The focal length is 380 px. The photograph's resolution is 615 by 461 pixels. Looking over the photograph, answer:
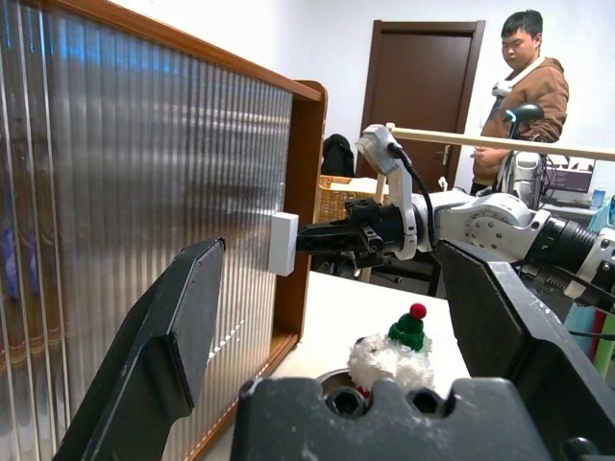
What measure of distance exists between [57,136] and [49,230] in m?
0.04

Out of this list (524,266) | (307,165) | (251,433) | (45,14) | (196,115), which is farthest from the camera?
(307,165)

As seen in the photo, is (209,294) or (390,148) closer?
(209,294)

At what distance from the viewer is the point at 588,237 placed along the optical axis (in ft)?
1.02

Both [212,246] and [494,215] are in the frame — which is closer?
[212,246]

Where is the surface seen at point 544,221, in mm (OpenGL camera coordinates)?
(200, 10, -320)

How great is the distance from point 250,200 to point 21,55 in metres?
0.19

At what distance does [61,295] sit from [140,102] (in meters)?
0.10

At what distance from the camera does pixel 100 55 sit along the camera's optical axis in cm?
16.4

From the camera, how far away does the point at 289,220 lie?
34.6cm

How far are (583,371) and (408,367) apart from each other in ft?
0.95

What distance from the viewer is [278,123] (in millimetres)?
333

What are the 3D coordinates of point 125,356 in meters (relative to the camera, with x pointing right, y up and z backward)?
(-0.032, -0.021, -0.065)

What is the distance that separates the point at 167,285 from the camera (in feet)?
0.26

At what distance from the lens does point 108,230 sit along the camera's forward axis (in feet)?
0.61

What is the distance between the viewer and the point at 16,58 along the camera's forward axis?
5.31 inches

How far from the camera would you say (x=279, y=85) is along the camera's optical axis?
0.32 meters
